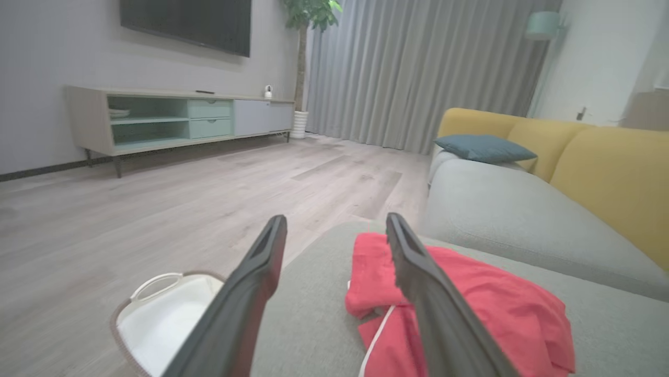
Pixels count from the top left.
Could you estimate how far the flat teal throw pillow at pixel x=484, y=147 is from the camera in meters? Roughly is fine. About 1.6 metres.
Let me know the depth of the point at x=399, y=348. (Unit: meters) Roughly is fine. About 0.2 metres.
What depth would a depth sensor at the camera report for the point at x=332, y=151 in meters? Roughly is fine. About 3.0 metres.
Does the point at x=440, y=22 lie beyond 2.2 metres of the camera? Yep.
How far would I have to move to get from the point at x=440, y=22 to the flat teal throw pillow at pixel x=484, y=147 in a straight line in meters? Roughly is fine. About 2.5 metres.
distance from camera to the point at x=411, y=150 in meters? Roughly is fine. About 3.7 metres.
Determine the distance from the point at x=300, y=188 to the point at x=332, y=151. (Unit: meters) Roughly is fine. About 1.4 metres.
